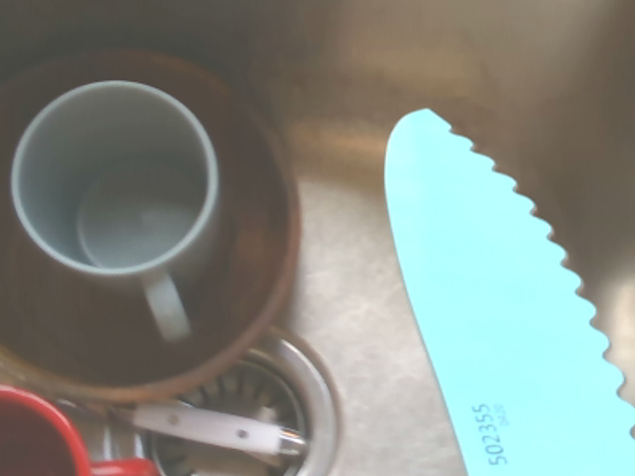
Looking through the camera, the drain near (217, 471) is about 0.506 metres away.
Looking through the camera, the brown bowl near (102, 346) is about 0.485 metres away.
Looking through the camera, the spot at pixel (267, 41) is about 0.507 metres away.
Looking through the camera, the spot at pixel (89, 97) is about 0.432 metres away.
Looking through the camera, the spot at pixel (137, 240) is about 0.503 metres away.
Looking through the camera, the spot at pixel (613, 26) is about 0.399 metres away.
